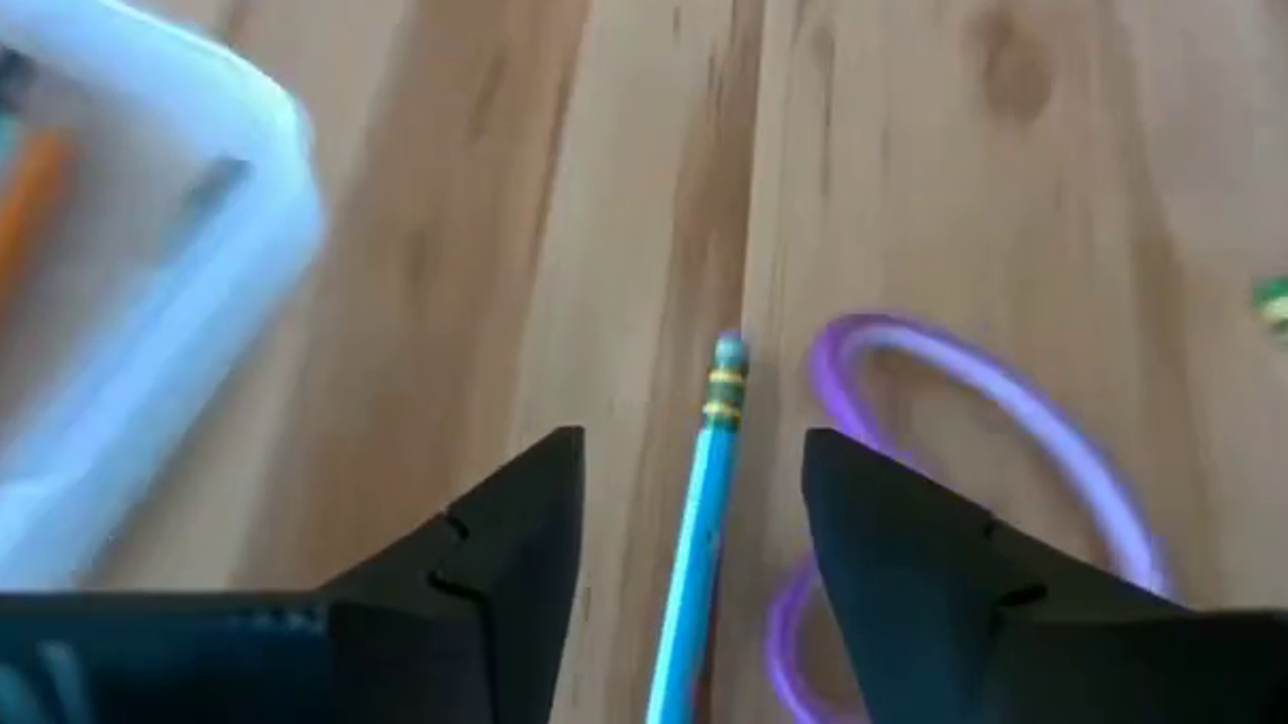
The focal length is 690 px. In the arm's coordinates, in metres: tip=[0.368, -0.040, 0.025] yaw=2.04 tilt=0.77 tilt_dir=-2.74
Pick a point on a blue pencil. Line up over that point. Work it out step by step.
Blue pencil: pixel (701, 490)
Where the gripper would land: (691, 494)
Gap right in the image ≈ 0.003 m
Gap up in the image ≈ 0.001 m
Image right, in the arm's axes = (cos(yaw), sin(yaw)) = (cos(2.04), sin(2.04)) = (-0.452, 0.892)
Image up, in the arm's axes = (-sin(yaw), cos(yaw)) = (-0.892, -0.452)
Move = gap right × image right + gap up × image up = 0.003 × (-0.452, 0.892) + 0.001 × (-0.892, -0.452) = (-0.002, 0.002) m
Target = tip + move = (0.368, -0.040) + (-0.002, 0.002) = (0.366, -0.038) m
Distance to move = √((-0.002)² + 0.002²) = 0.003 m
Lined up before moving (within 0.02 m)? 0.003 < 0.02, so yes
